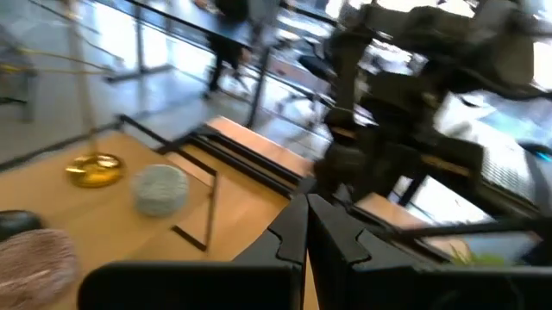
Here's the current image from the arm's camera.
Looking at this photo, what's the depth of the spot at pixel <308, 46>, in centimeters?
around 295.1 centimeters
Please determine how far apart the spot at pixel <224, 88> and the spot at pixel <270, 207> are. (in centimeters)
around 267.9 centimeters
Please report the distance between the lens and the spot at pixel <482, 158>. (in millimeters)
around 258 millimeters
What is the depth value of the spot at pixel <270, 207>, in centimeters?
around 61.4 centimeters
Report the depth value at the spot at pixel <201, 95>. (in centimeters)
around 282.9 centimeters
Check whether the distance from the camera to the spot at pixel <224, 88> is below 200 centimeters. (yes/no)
no
